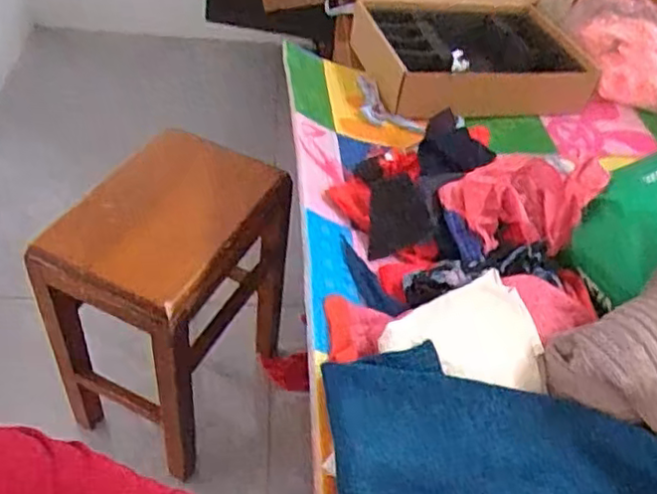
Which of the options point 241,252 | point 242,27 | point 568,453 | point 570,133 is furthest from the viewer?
point 242,27

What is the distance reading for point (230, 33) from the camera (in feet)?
6.452

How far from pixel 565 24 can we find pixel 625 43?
0.382 ft

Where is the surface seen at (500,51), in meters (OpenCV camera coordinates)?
(0.329, -0.375, 1.264)

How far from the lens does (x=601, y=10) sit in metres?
1.247

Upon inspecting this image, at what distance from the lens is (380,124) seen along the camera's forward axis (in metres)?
1.097

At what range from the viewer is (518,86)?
1.112 metres

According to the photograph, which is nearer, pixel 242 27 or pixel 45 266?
pixel 45 266

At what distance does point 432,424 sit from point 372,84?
687 mm

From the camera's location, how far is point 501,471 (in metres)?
0.627

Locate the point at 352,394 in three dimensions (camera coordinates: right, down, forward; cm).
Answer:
(2.3, 14.1, 63.1)

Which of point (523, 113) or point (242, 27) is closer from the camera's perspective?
point (523, 113)

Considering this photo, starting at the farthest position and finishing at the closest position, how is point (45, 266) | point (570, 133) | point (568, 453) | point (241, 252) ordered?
1. point (570, 133)
2. point (241, 252)
3. point (45, 266)
4. point (568, 453)

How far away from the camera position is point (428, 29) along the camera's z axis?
4.136 ft

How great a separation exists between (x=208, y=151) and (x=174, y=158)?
58mm

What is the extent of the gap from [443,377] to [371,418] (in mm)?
85

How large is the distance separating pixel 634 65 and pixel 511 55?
0.731 feet

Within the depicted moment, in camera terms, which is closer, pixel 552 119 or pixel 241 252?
pixel 241 252

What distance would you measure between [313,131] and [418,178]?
17.1cm

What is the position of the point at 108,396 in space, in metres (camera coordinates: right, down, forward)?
(-0.362, 0.246, 1.088)

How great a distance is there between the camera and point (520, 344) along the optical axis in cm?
68.4

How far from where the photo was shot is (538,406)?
65.5 centimetres

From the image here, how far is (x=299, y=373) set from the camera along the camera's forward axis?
1300 millimetres
